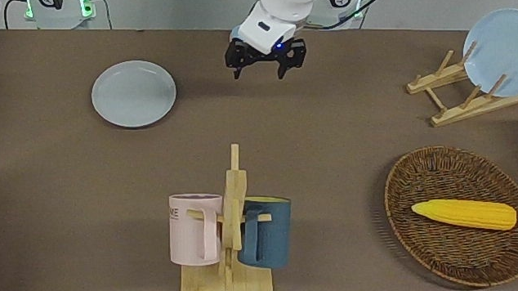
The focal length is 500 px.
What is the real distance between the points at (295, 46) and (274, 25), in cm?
13.4
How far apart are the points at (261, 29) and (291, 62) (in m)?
0.183
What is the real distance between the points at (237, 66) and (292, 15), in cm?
18.8
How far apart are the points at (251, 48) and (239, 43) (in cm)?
2.4
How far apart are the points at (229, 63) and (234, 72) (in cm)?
4.1
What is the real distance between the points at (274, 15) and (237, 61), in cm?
17.4
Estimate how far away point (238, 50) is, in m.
0.941
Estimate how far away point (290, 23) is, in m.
0.843
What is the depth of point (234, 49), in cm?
94.1
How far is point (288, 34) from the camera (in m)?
0.863
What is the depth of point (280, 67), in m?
1.026
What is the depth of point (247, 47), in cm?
95.2
